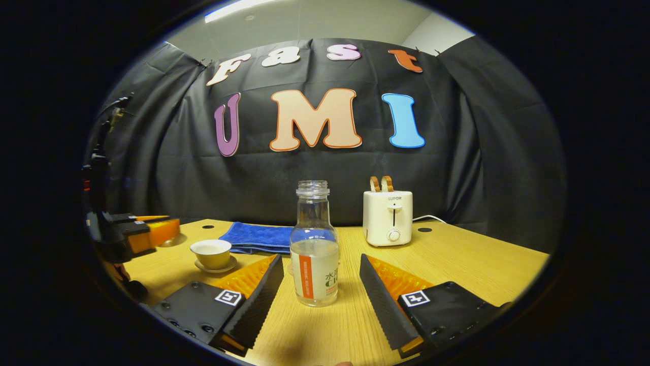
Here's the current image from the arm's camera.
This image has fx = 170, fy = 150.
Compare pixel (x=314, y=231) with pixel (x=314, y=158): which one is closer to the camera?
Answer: pixel (x=314, y=231)
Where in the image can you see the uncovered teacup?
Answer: (x=210, y=253)
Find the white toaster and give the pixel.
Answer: (x=388, y=217)
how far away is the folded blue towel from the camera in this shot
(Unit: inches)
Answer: 16.5
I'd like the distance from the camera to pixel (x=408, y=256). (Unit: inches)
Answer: 12.3
